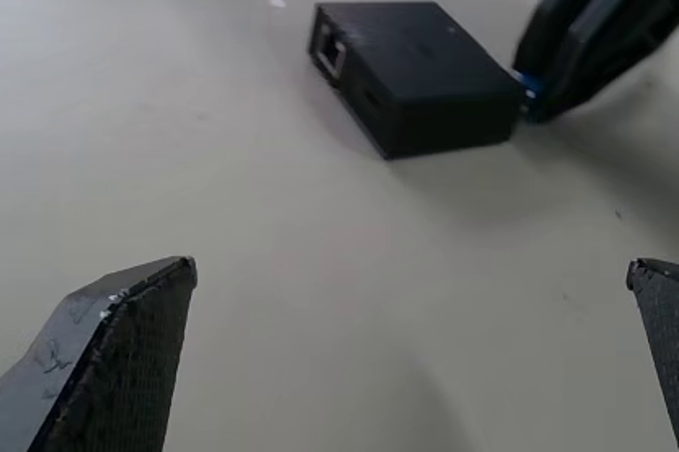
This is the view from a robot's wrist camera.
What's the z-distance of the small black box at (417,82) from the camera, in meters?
Its depth is about 0.183 meters.
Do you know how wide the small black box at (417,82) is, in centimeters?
About 5.7 centimeters.
